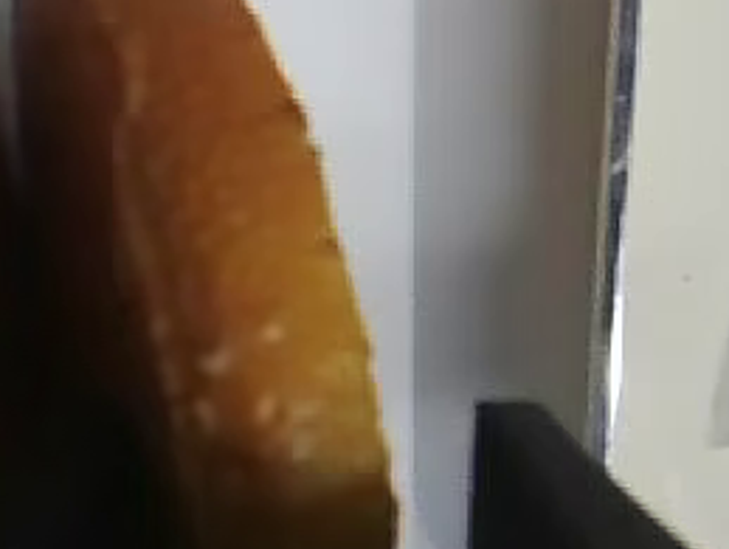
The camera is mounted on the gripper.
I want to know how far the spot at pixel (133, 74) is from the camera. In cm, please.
Maybe 10.5 centimeters.

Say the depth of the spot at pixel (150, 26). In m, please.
Somewhere near 0.108 meters.

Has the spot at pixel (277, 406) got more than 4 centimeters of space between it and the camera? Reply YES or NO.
YES

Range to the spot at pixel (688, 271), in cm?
Depth: 21.4 centimeters.

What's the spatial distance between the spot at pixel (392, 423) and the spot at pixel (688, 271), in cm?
About 5.1 centimeters.

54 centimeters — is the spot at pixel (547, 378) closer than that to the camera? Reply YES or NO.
YES

